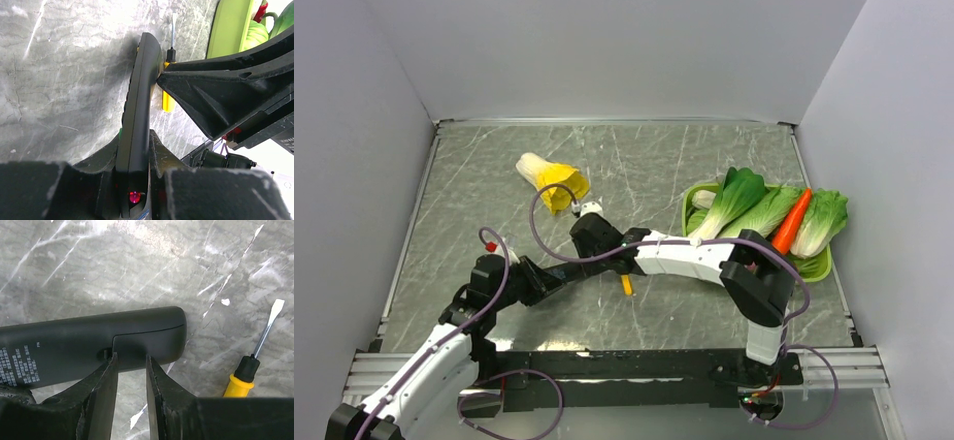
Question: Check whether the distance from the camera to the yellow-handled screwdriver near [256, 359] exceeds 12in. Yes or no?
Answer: No

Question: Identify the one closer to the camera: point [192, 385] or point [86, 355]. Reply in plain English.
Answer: Of point [192, 385] and point [86, 355], the shallower in depth is point [86, 355].

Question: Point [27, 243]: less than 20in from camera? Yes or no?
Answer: Yes

